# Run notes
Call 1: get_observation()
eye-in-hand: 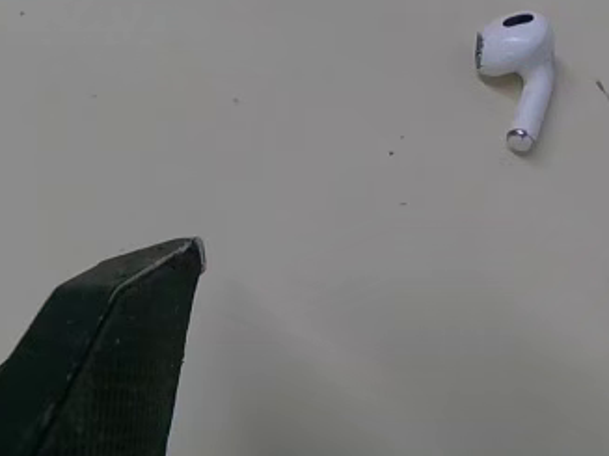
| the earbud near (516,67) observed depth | 14.9cm |
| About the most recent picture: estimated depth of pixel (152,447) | 8.6cm |
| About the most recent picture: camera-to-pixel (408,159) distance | 15.2cm |
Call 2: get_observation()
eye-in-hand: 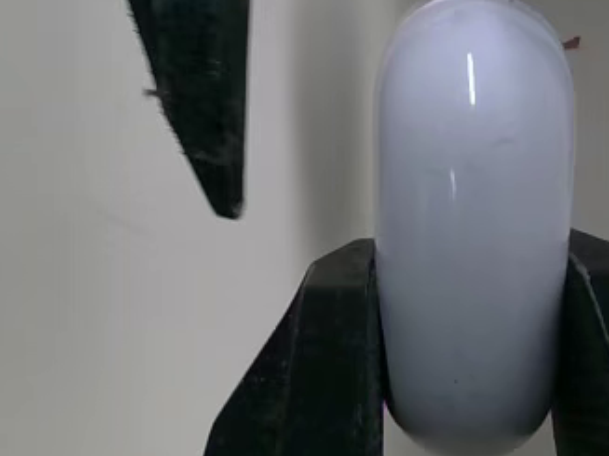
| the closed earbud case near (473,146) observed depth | 6.9cm |
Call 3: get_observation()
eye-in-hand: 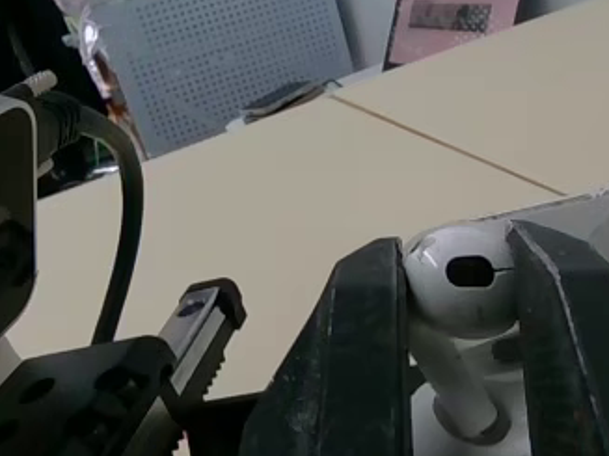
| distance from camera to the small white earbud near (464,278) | 8.8cm |
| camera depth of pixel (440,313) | 8.9cm |
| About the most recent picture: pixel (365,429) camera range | 6.3cm |
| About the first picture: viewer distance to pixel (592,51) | 16.3cm |
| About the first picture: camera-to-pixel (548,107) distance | 15.7cm |
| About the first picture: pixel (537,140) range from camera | 15.4cm |
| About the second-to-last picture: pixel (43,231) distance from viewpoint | 17.0cm |
